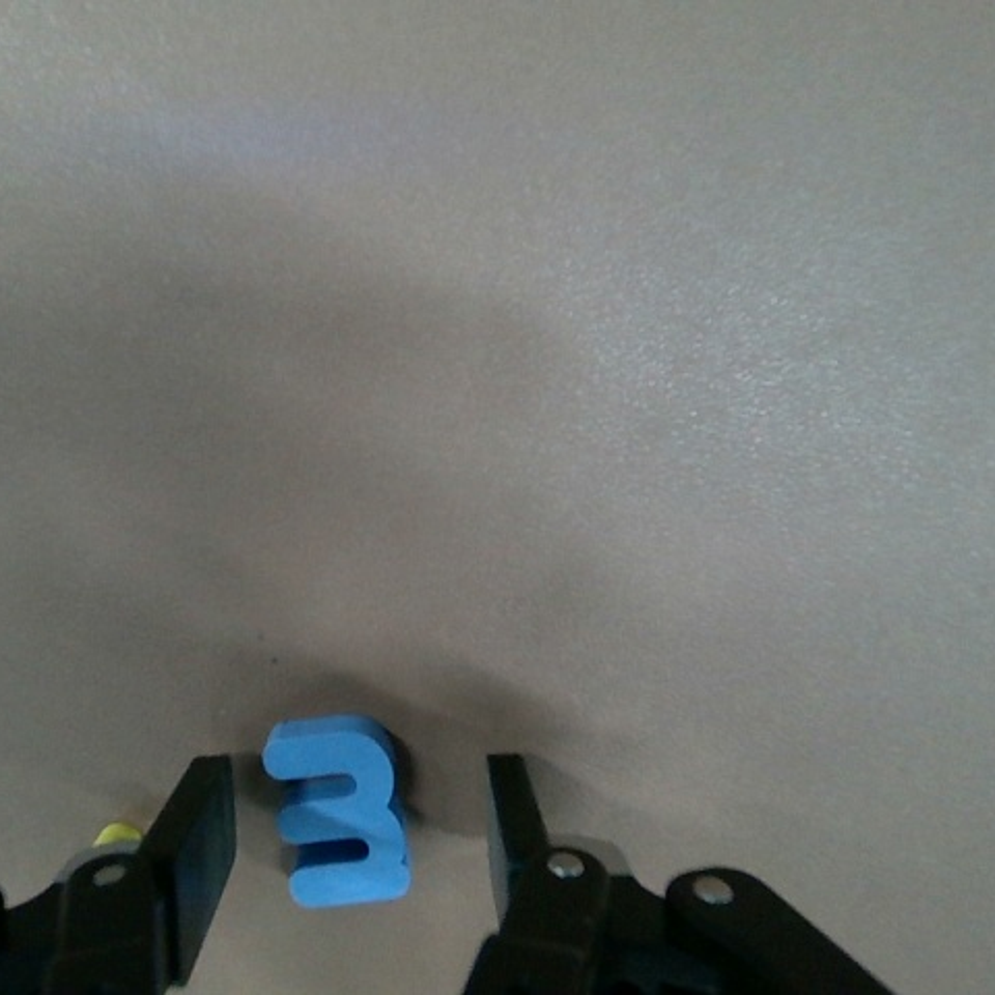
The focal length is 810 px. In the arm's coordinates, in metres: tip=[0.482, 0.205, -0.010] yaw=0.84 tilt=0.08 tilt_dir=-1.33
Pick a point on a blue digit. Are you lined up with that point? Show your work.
Blue digit: at (345, 823)
Going straight down, the gripper lands at: (358, 792)
Error right in the image: about -0.001 m
Error up in the image: about 0.000 m
Image right, in the arm's axes = (cos(yaw), sin(yaw)) = (cos(0.84), sin(0.84)) = (0.667, 0.745)
Image up, in the arm's axes = (-sin(yaw), cos(yaw)) = (-0.745, 0.667)
Move = error right * image right + error up * image up = -0.001 * (0.667, 0.745) + 0.000 * (-0.745, 0.667) = (-0.001, -0.001) m
Target = tip + move = (0.482, 0.205) + (-0.001, -0.001) = (0.481, 0.204) m
Length of the move = sqrt((-0.001)^2 + (-0.001)^2) = 0.001 m
Lined up (within 0.02 m)? 0.001 < 0.02, so yes
